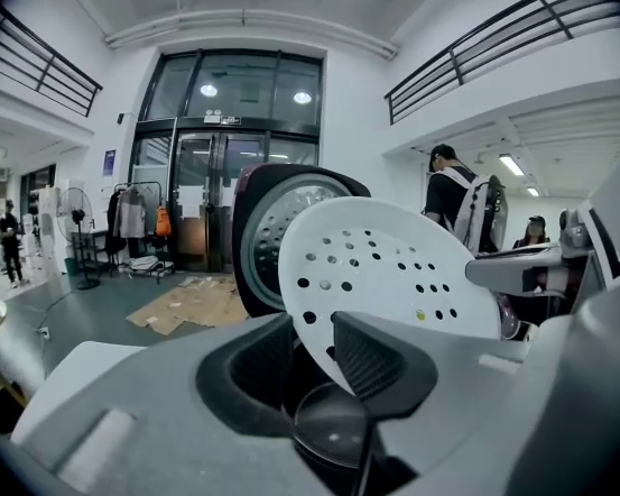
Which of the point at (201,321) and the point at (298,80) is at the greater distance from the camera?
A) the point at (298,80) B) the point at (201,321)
A) the point at (298,80)

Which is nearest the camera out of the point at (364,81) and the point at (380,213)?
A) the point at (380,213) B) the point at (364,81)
A) the point at (380,213)

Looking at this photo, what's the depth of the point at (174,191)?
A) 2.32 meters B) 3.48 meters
A) 2.32 meters

